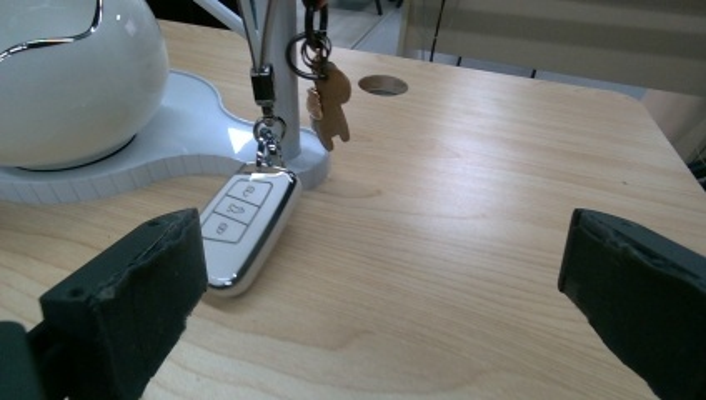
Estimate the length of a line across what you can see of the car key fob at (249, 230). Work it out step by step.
True size ≈ 3.8 cm
Opposite edges: (207, 206), (273, 244)
Size in pixels = √((273 - 207)² + (244 - 206)²) = 76 px
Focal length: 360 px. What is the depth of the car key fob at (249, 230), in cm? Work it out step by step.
Distance = focal length · true size / size in pixels = 360 · 3.8 / 76 = 18.0 cm
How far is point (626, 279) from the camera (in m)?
0.070
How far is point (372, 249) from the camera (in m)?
0.195
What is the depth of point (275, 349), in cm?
15.1
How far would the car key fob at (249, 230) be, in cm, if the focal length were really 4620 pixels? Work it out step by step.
Distance = focal length · true size / size in pixels = 4620 · 3.8 / 76 = 231.0 cm
